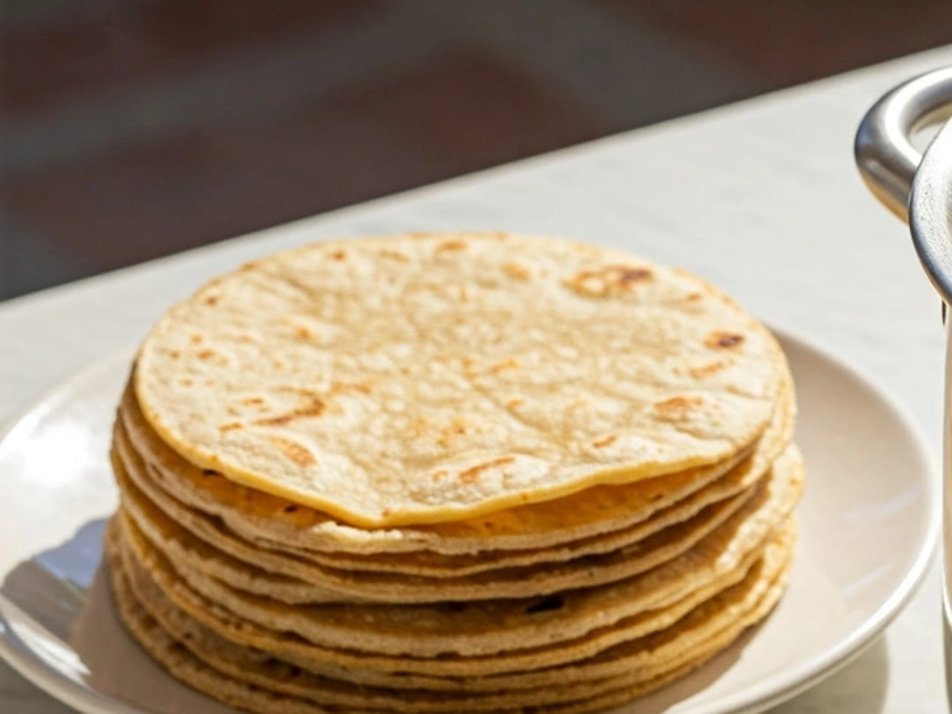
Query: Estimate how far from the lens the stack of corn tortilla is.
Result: Close to 27.9 inches.
